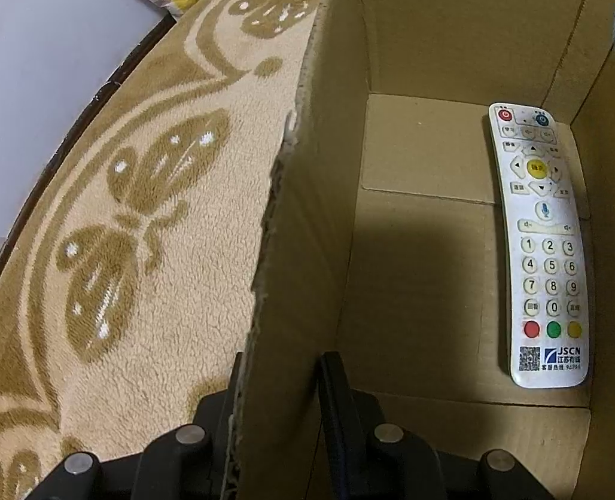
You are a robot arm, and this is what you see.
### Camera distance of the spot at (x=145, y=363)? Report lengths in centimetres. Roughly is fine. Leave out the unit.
19

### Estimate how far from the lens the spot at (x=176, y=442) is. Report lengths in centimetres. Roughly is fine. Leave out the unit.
7

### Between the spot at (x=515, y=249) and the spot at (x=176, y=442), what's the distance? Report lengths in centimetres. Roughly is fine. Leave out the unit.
15

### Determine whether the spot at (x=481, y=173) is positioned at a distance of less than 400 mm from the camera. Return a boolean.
True

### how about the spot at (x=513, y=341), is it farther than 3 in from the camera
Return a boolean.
True

